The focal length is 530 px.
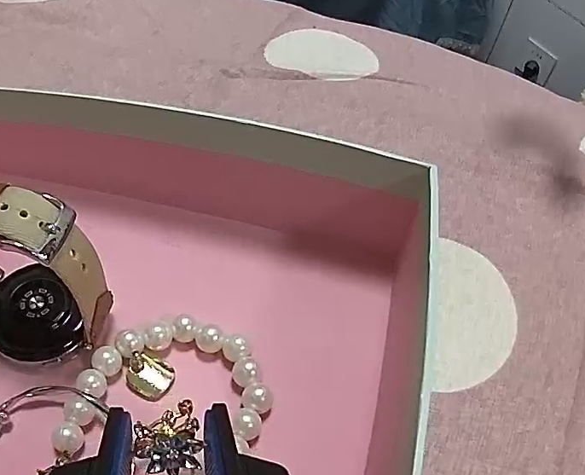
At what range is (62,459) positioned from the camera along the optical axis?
12.8cm

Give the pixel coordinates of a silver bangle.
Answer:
[2, 437]

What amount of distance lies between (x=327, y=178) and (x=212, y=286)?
5.4 centimetres

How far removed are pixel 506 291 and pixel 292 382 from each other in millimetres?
98

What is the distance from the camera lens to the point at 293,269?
0.627 ft

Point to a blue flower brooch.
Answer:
(168, 450)

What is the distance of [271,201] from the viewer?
19.0 cm

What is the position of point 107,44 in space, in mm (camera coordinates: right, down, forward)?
(-101, -114, 274)

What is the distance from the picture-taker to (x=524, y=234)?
0.22 meters

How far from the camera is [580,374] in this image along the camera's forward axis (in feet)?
0.58

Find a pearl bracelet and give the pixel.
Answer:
(215, 348)

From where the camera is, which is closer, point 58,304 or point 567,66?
point 58,304

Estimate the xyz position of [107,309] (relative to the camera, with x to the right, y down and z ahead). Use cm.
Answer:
(-5.7, 2.2, 15.4)

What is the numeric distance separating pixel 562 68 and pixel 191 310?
3.968 ft

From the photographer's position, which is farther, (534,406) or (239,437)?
(534,406)

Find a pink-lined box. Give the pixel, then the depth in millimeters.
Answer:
(424, 327), 127 millimeters

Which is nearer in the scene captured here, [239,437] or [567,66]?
[239,437]

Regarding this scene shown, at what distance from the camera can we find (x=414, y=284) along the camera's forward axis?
5.99 inches

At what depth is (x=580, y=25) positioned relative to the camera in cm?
99.1

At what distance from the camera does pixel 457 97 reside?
29.1cm

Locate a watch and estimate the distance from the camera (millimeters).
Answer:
[36, 309], 153 millimeters
